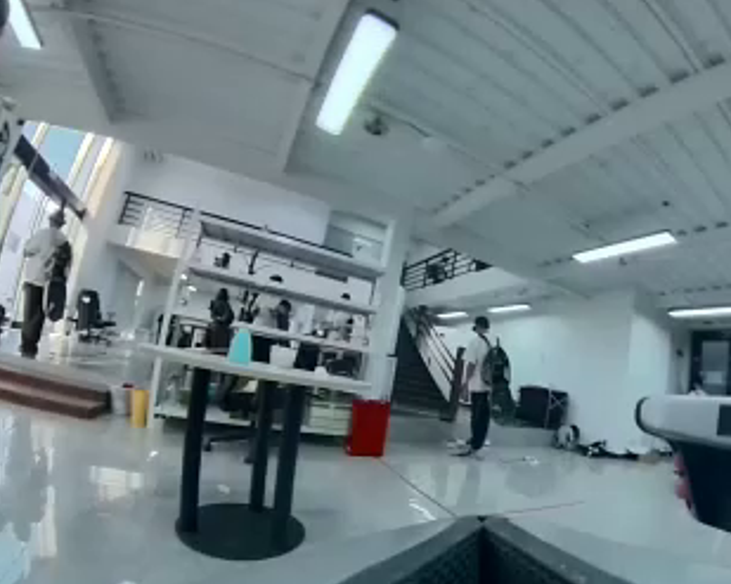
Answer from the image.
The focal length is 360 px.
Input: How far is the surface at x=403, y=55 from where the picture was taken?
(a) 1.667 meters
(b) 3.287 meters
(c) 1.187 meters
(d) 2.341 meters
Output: d
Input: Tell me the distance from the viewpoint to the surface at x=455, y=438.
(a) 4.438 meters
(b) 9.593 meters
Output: a
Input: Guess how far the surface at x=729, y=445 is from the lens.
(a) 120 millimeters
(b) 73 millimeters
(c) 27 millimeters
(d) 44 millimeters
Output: a
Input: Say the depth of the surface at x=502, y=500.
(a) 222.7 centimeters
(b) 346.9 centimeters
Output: a
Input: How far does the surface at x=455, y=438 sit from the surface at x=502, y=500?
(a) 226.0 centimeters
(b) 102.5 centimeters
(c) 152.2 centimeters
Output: a
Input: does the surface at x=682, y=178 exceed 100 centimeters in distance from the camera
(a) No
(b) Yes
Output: b
